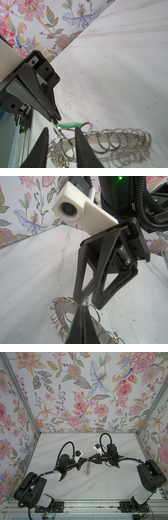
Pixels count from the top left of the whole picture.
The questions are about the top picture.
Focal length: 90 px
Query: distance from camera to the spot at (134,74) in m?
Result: Around 0.271 metres
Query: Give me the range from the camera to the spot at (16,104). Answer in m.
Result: Around 0.130 metres
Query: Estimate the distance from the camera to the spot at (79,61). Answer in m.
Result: Around 0.425 metres
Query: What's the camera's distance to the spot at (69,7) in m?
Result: Around 0.524 metres
